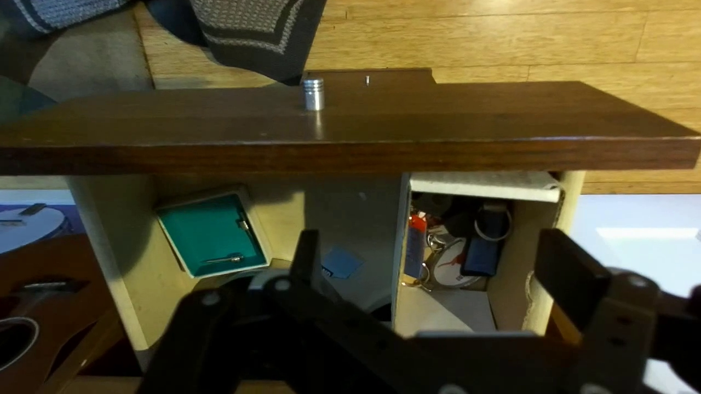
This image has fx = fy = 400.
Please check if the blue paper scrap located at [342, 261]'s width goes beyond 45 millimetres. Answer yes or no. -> no
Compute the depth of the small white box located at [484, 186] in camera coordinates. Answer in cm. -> approximately 21.7 centimetres
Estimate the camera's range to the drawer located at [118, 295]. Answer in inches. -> approximately 11.1 inches
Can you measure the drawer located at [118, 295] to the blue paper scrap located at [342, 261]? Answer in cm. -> approximately 16.8 centimetres
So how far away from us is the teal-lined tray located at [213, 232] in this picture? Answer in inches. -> approximately 12.9 inches
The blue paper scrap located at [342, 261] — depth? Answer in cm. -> approximately 34.3 centimetres
